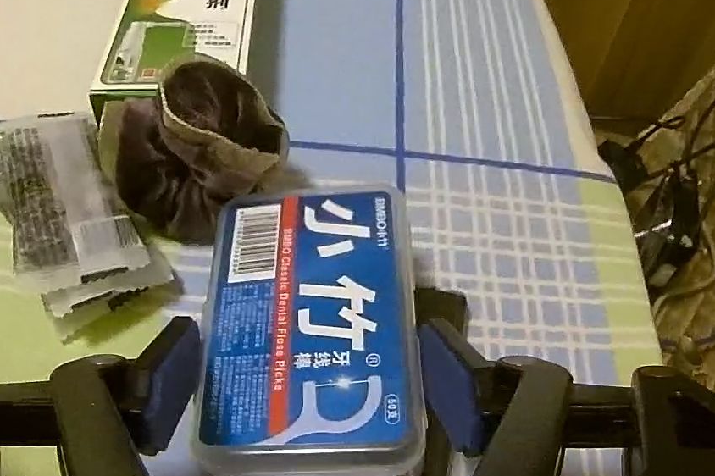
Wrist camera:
I'm curious how wide the blue label seen at (308, 361) is.
Around 42 mm across.

